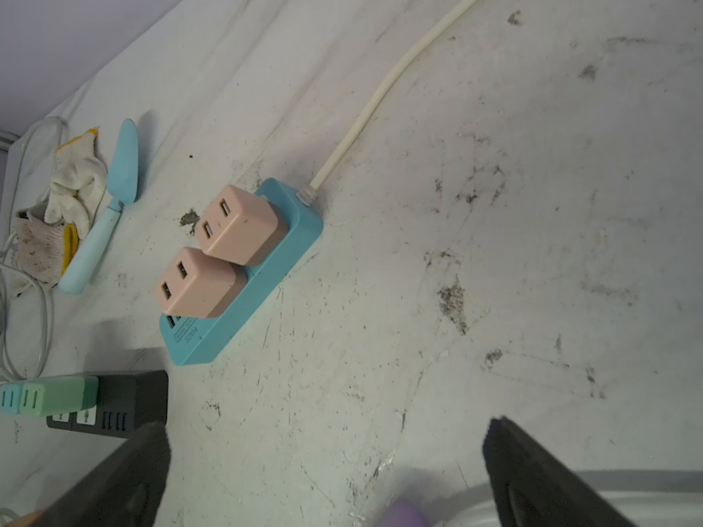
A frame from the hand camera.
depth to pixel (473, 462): 0.20 metres
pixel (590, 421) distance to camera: 0.18 metres
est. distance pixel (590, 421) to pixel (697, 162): 0.13 metres
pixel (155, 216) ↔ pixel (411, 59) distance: 0.29 metres
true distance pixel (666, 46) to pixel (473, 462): 0.23 metres
